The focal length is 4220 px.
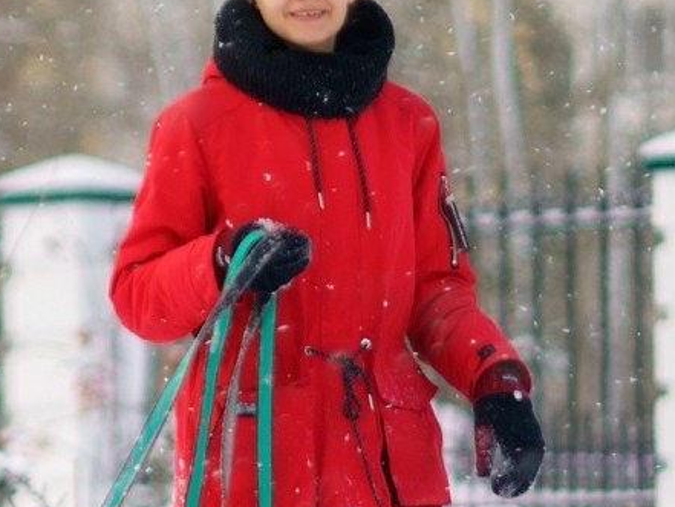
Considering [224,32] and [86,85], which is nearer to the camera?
[224,32]

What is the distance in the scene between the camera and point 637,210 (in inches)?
710

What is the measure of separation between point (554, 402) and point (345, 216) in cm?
3194

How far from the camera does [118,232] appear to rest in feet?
61.6

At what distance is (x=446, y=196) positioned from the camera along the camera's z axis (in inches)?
332

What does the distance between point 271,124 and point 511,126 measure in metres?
32.0

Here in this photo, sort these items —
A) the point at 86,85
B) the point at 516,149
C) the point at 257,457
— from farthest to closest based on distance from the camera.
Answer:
the point at 86,85 → the point at 516,149 → the point at 257,457

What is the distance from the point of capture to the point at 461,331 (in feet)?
26.5

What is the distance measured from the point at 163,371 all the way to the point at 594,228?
7.09 ft

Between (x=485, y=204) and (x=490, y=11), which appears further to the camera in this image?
(x=490, y=11)

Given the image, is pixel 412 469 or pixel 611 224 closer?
pixel 412 469

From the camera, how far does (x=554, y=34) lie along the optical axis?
4280 centimetres

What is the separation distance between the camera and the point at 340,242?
7.87 metres

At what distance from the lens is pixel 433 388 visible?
26.6 feet

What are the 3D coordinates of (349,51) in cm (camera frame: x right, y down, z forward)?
(2, -38, 805)

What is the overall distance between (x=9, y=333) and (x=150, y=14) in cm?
2268

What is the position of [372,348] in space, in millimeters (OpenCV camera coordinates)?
(66, 178, 7914)

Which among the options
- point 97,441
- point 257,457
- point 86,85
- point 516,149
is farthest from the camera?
point 86,85

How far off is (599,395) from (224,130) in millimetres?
11937

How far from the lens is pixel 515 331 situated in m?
33.6

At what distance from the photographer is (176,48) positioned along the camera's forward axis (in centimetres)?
4415

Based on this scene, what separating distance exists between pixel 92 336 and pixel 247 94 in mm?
9359

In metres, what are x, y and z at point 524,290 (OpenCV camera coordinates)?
(1.87, 0.37, 42.45)
